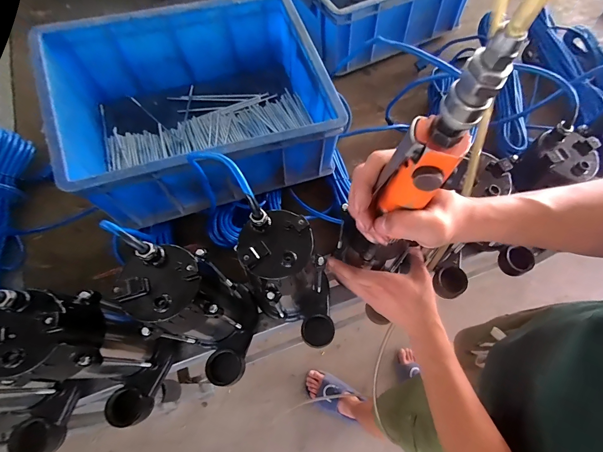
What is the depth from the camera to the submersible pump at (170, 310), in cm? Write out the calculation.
Edges: (101, 225), (249, 346)
Physical span across the view: about 24.9 cm
Span in the image = sqrt((249 - 101)^2 + (346 - 225)^2) = 191 px
Focal length: about 320 px
Distance = focal length * physical span / span in the image = 320 * 24.9 / 191 = 41.7 cm
